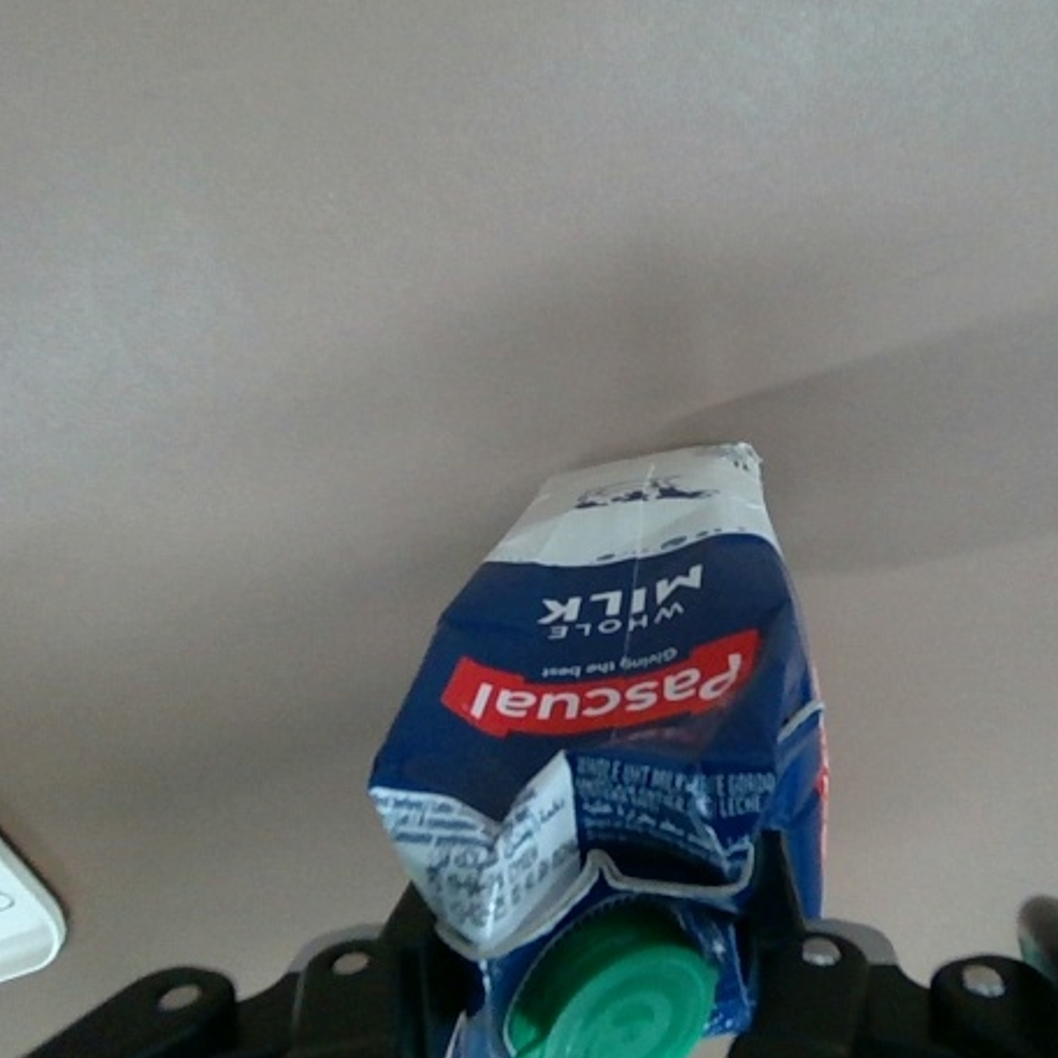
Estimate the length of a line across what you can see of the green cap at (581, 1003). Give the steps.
True size ≈ 2.8 cm
Edges: (513, 1003), (708, 1003)
Size in pixels = 708 - 513 = 195 px
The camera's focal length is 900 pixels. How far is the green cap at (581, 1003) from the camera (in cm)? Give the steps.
Distance from the camera = focal length * true size / size in pixels = 900 * 2.8 / 195 = 12.9 cm
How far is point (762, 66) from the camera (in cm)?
29.7
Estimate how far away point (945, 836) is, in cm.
42.1
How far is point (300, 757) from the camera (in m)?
0.43
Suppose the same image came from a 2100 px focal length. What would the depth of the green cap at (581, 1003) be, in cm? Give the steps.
Distance from the camera = focal length * true size / size in pixels = 2100 * 2.8 / 195 = 30.2 cm
